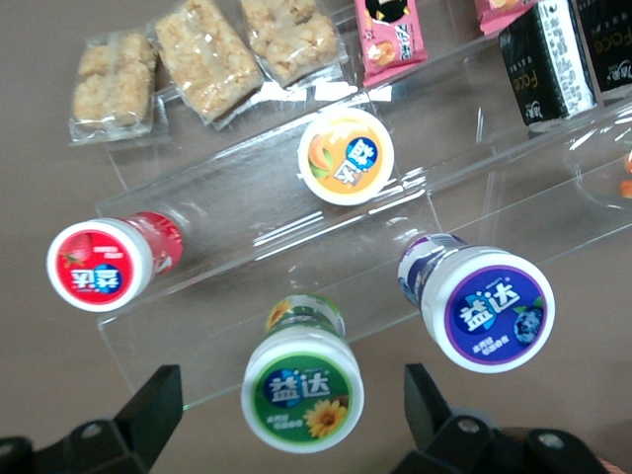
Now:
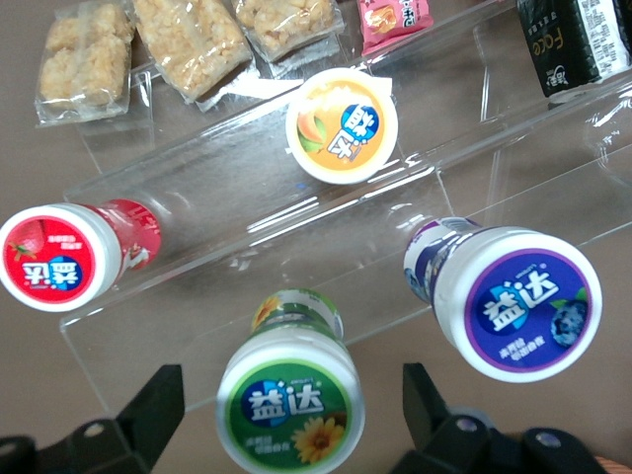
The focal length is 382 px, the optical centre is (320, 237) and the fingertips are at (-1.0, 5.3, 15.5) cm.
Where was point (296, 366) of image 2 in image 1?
[308, 358]
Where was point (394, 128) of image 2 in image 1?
[391, 158]
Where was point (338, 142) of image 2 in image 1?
[342, 170]
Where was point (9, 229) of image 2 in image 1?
[61, 241]
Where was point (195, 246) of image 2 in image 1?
[212, 253]
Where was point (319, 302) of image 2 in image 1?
[324, 306]
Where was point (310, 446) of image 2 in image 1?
[319, 423]
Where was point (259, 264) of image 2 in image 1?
[271, 271]
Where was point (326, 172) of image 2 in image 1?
[332, 195]
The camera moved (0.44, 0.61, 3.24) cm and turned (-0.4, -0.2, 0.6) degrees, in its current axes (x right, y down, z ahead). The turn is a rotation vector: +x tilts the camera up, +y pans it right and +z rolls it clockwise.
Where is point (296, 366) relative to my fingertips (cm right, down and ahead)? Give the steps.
Match in image 1: (308, 358)
Lens distortion: small
Corrected for the turn = (308, 358) rotated by (0.4, 0.2, -0.6) degrees = (311, 355)
Shift in x = 311 - 296 = 15 px
Pixels from centre = 311 - 320 = -9 px
Depth = (focal length * move right - pixels from centre * move ahead) / shift = (382 * 0.44 - (-9) * 3.24) / 15 = (168.08 - (-29.16)) / 15 = 197.24 / 15 = 13.1 cm
Right of the camera = (x - centre x) * depth / focal length = (296 - 320) * 13.1 / 382 = -0.8 cm
Down from the camera = (y - centre y) * depth / focal length = (366 - 237) * 13.1 / 382 = 4.4 cm
From the fingertips = (right, down, depth) - fingertips = (-0.8, 4.4, 13.1) - (-1.0, 5.3, 15.5) = (0.2, -0.9, -2.4) cm
Between the fingers? maybe
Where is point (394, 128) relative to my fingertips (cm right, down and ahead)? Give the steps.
Match in image 1: (391, 158)
Lens distortion: small
Corrected for the turn = (391, 158) rotated by (0.4, 0.2, -0.6) degrees = (392, 154)
Shift in y = 154 - 128 = 26 px
Pixels from centre = 154 - 237 = -83 px
Depth = (focal length * move down - pixels from centre * move ahead) / shift = (382 * 0.61 - (-83) * 3.24) / 26 = (233.02 - (-268.92)) / 26 = 501.94 / 26 = 19.3 cm
Right of the camera = (x - centre x) * depth / focal length = (394 - 320) * 19.3 / 382 = 3.7 cm
Down from the camera = (y - centre y) * depth / focal length = (128 - 237) * 19.3 / 382 = -5.5 cm
From the fingertips = (right, down, depth) - fingertips = (3.7, -5.5, 19.3) - (-1.0, 5.3, 15.5) = (4.7, -10.8, 3.8) cm
Between the fingers? no
